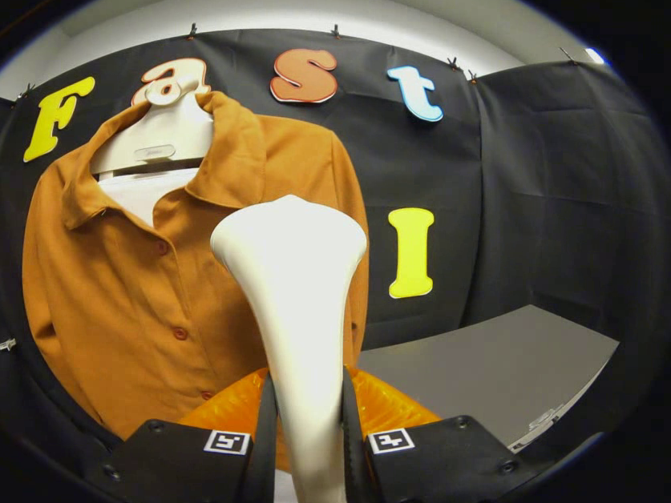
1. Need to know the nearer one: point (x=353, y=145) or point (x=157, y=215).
point (x=157, y=215)
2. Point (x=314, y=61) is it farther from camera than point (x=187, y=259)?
yes
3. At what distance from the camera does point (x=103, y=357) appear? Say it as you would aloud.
eighteen centimetres
